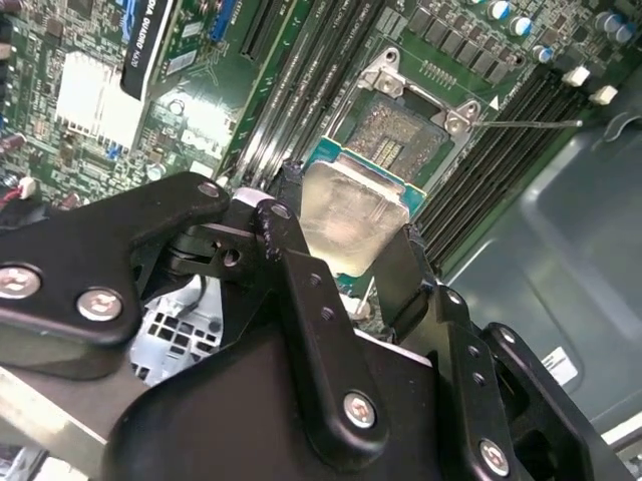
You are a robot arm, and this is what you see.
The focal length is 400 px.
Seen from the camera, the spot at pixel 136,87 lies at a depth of 16 centimetres.
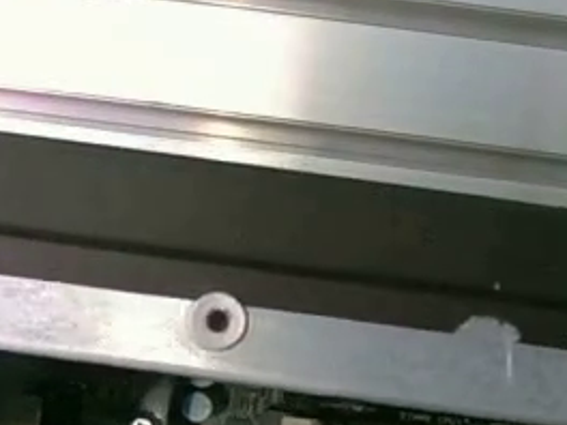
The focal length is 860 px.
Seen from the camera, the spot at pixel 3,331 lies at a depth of 8 centimetres.
